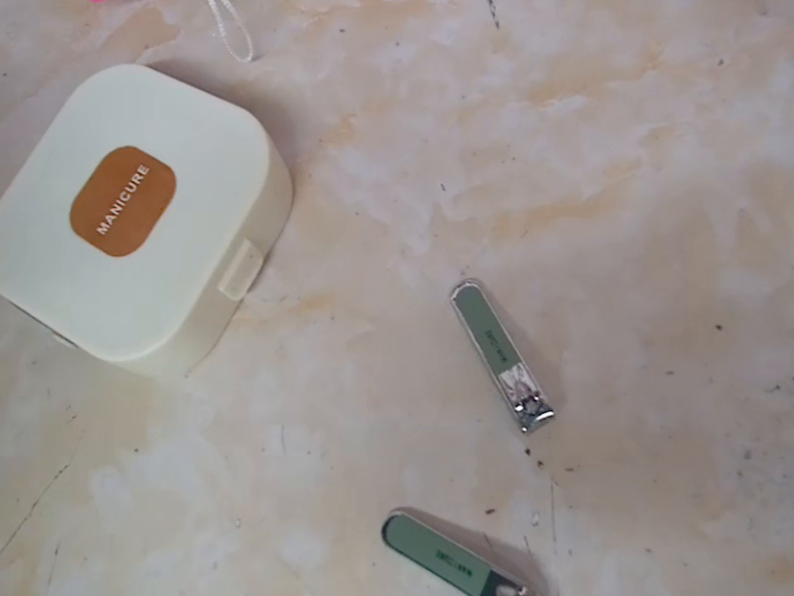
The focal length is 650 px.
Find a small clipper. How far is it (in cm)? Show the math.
Position in the image: (513, 380)
Edges: (458, 285), (540, 425)
Apparent span = √((540 − 458)² + (425 − 285)²) = 162 px
Physical span ≈ 5.8 cm
Depth = focal length × physical span / apparent span = 650 × 5.8 / 162 = 23.3 cm
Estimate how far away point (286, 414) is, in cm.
25.0
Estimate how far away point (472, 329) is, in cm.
24.3
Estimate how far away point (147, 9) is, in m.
0.34
